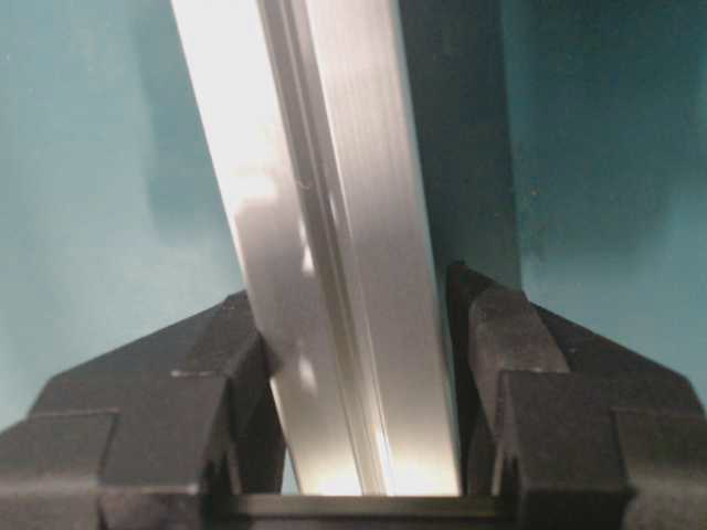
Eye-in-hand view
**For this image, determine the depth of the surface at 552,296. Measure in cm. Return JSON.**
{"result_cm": 17.3}

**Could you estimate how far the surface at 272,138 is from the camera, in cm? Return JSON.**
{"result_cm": 10.3}

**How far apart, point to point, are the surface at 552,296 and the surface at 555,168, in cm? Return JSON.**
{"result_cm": 3.2}

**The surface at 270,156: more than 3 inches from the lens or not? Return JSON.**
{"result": true}

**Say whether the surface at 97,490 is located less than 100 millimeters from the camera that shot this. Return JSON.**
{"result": true}

